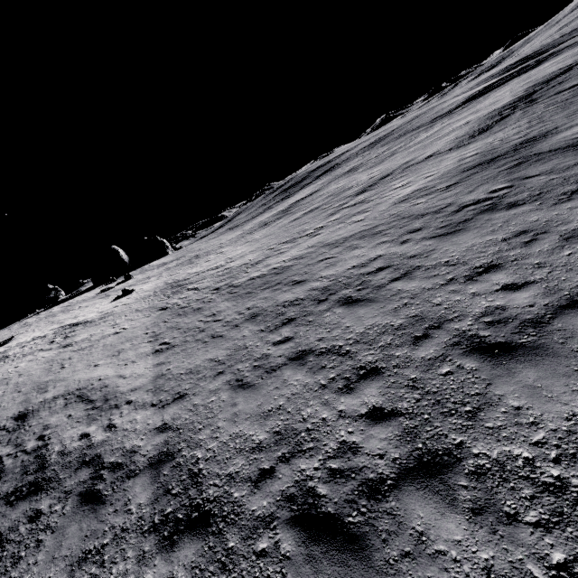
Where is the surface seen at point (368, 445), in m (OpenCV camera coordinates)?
(1.31, 2.60, 4.80)

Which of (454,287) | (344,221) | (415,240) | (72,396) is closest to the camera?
(454,287)

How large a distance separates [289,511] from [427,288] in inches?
236

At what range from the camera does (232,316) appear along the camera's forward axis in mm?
12586

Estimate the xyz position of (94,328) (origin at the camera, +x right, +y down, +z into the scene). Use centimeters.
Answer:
(-1408, 284, 2091)

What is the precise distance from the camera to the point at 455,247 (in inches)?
349

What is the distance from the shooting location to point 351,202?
2261 centimetres

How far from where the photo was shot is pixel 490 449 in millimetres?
3939

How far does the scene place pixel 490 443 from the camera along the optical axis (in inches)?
157

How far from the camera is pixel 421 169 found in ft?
67.3

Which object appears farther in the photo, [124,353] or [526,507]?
[124,353]

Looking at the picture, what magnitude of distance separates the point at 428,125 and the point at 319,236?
1441 inches

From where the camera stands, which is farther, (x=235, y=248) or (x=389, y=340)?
(x=235, y=248)

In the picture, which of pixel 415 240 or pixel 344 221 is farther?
pixel 344 221

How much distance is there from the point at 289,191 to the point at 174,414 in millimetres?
69635

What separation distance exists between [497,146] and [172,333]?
19.9m

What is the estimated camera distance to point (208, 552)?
4.53 m

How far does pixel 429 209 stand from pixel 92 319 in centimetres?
2675

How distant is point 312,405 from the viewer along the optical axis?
20.0 ft

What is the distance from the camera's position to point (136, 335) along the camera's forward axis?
15711 mm

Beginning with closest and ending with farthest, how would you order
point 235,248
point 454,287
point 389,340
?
point 389,340, point 454,287, point 235,248

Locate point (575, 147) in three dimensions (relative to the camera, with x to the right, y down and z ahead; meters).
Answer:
(10.77, -5.31, 10.85)

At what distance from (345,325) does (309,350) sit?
4.03ft
